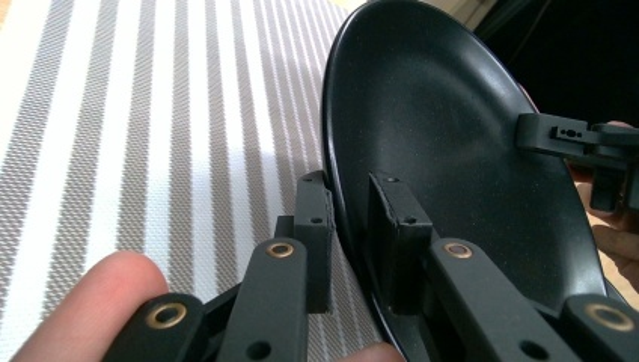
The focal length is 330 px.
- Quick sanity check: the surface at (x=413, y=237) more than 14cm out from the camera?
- no
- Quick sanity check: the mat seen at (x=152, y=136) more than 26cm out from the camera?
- no
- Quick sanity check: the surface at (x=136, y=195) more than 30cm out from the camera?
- no
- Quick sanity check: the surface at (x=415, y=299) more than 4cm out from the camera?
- yes
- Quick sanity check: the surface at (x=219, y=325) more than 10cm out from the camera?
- no
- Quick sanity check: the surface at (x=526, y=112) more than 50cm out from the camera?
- no
